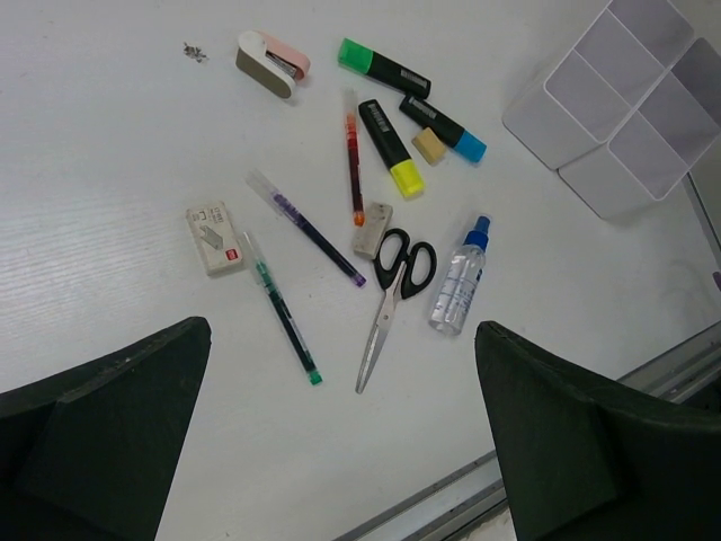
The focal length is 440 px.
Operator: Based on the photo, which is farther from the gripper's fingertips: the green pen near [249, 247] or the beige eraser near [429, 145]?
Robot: beige eraser
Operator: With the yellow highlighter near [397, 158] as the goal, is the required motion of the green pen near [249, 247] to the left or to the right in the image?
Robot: right
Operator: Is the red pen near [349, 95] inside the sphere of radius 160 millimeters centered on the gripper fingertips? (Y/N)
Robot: N
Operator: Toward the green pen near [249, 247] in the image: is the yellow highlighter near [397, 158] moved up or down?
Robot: down
